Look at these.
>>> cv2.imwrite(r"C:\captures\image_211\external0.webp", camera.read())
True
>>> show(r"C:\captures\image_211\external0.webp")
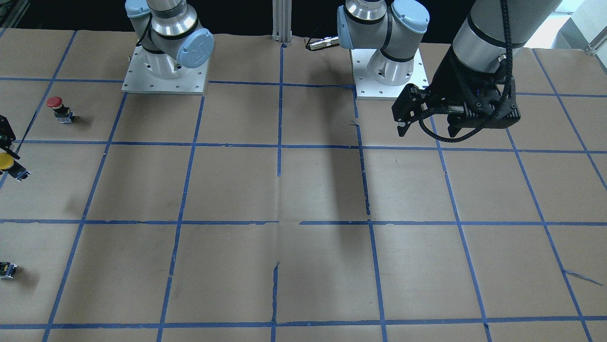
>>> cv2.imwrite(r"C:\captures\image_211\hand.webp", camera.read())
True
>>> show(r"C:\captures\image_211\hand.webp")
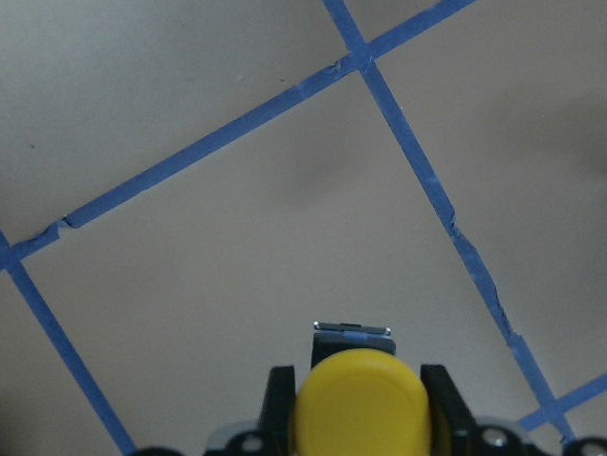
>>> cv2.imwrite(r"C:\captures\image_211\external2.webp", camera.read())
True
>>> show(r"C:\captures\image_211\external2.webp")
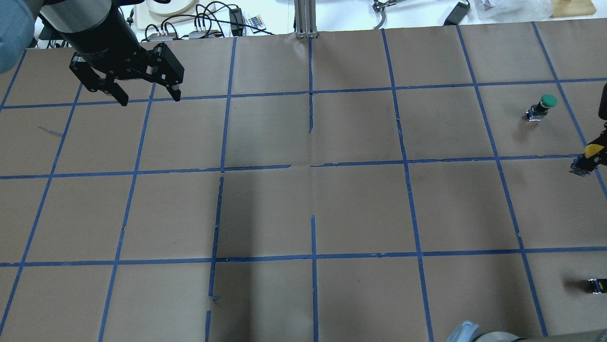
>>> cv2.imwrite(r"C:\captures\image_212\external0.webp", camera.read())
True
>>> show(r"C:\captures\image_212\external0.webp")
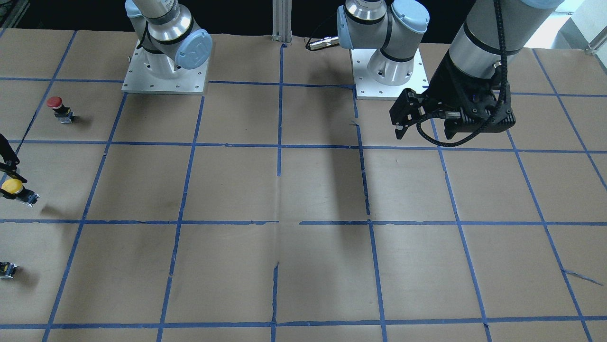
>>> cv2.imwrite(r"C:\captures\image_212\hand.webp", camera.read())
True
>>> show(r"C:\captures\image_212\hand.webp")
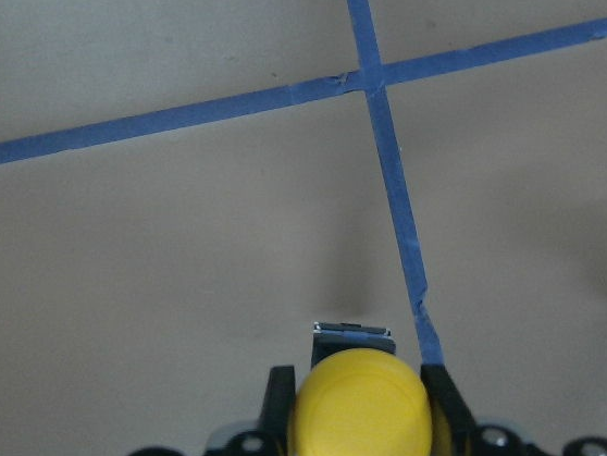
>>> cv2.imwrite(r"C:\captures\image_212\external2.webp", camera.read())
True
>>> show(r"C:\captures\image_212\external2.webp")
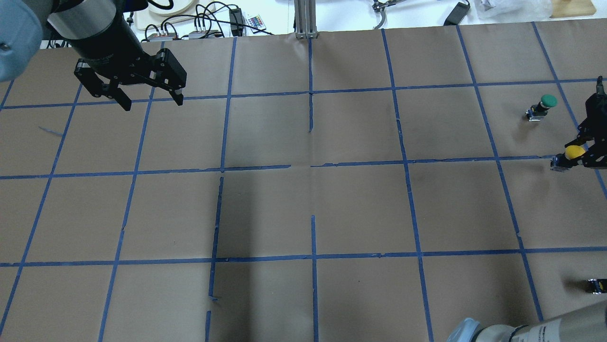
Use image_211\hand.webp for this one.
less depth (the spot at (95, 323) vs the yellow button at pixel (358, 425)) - the yellow button at pixel (358, 425)
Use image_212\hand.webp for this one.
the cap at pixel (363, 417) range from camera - 14.7 centimetres
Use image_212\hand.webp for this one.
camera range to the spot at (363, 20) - 24.1 centimetres
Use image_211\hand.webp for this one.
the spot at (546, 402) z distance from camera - 30.3 centimetres
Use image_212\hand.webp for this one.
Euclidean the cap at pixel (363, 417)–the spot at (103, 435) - 15.6 centimetres
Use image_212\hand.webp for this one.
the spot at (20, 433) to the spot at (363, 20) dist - 25.6 centimetres
